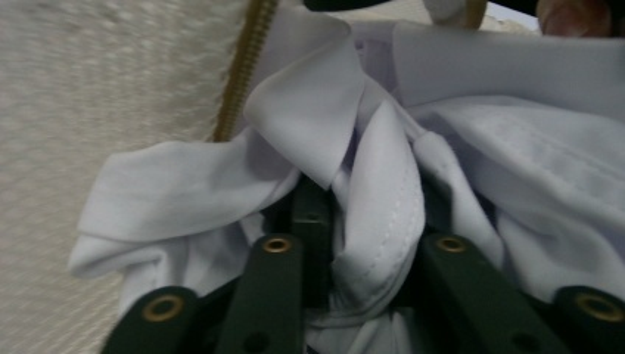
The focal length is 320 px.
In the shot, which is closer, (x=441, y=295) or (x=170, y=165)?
(x=441, y=295)

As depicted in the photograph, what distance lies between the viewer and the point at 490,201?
0.09 m

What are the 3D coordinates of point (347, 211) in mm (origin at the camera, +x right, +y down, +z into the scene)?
(9, 9, 77)

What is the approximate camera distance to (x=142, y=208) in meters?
0.08

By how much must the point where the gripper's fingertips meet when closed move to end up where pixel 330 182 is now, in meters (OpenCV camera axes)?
(-0.005, -0.005, -0.028)

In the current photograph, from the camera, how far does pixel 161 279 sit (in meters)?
0.08

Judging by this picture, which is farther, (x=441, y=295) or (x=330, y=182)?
(x=330, y=182)

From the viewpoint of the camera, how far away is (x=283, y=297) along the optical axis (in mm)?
58

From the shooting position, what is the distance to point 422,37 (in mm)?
93

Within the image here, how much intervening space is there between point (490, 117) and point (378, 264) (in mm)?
52

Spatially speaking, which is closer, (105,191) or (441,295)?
(441,295)

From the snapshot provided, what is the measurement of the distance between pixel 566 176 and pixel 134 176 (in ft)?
0.36

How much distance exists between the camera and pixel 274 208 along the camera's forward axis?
0.09m

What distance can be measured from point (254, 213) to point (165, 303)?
0.03 meters

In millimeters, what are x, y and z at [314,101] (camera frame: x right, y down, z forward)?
(1, -20, 86)

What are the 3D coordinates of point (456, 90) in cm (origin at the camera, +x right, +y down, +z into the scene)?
(4.3, -2.5, 9.4)

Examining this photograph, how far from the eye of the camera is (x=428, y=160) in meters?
0.09

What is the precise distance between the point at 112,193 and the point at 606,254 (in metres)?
0.12

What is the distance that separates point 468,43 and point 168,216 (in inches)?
3.72

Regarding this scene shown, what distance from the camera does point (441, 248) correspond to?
2.70 inches

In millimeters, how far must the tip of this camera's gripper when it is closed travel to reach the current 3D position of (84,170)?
124

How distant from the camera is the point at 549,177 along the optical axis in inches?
3.14

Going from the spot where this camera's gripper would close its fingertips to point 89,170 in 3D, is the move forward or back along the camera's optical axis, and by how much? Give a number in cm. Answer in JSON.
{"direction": "forward", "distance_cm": 3.7}

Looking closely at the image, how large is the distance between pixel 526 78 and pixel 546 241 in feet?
0.14

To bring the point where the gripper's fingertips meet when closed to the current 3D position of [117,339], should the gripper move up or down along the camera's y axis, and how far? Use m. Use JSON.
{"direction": "down", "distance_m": 0.020}
